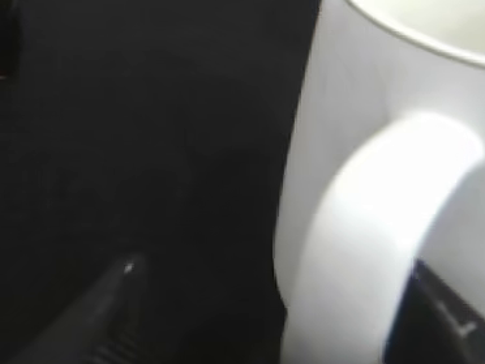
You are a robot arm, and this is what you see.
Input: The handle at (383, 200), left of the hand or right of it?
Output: The answer is right.
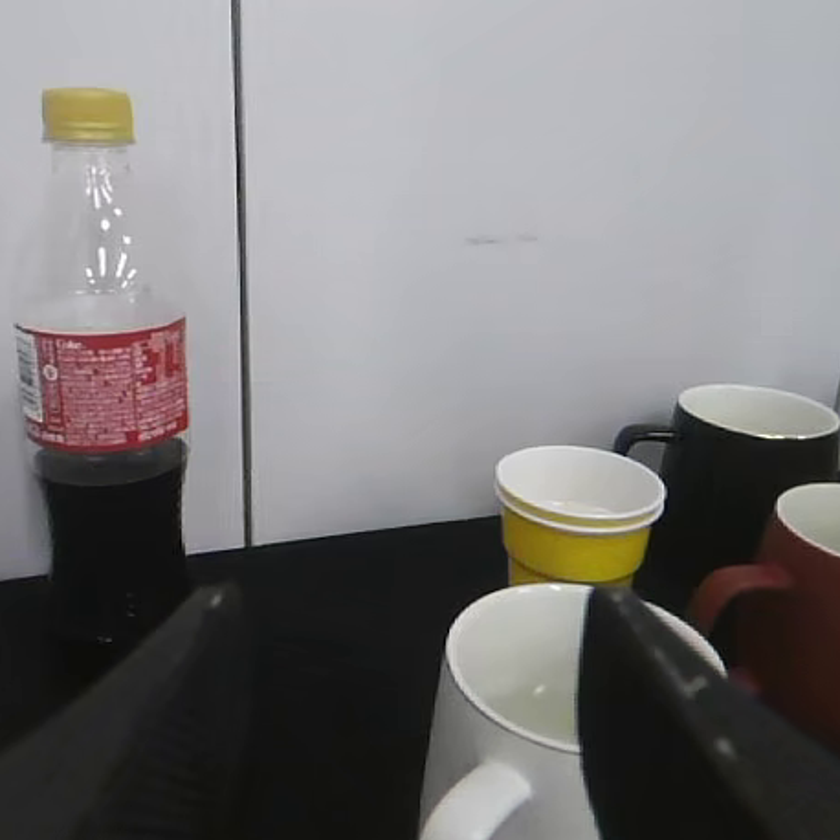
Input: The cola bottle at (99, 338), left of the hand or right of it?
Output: The answer is left.
